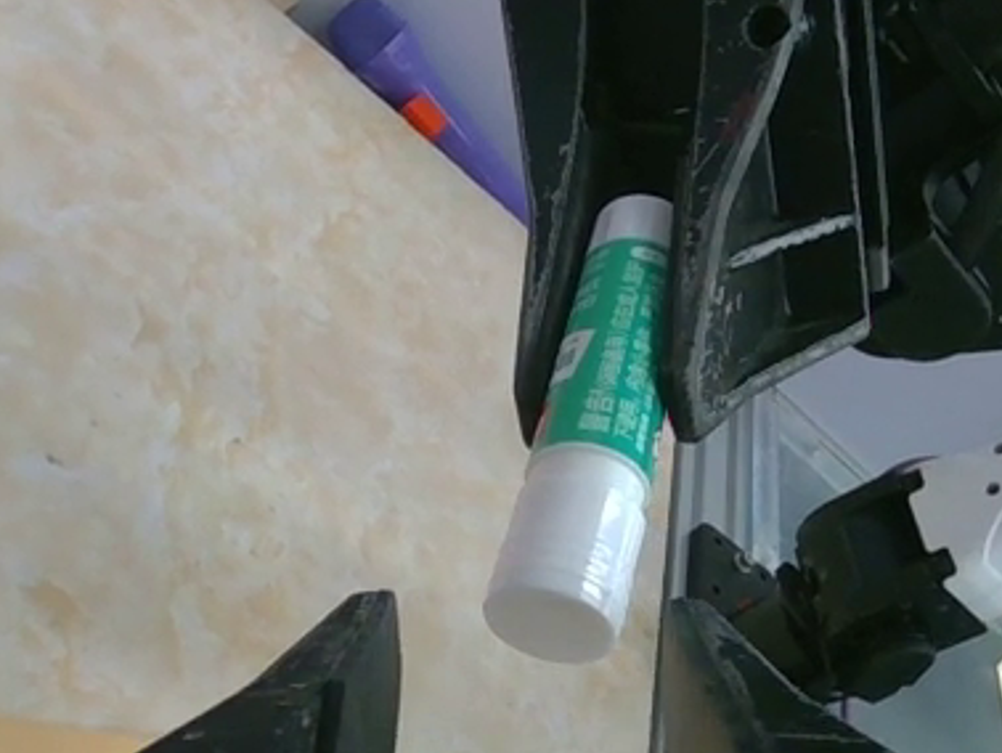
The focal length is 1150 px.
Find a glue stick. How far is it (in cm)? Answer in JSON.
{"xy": [563, 579], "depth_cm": 15.5}
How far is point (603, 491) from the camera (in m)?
0.164
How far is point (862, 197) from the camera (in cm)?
24.3
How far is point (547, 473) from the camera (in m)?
0.167
